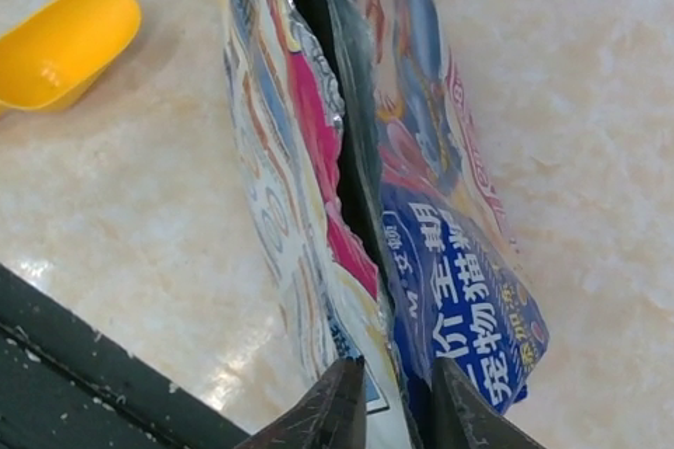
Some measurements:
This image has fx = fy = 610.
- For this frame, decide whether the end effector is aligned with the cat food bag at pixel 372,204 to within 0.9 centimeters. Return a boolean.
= False
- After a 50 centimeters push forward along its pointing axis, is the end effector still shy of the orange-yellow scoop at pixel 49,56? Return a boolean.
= False
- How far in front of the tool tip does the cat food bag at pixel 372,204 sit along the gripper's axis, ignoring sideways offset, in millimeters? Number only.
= 39
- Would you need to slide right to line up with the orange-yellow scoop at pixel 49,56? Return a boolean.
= False
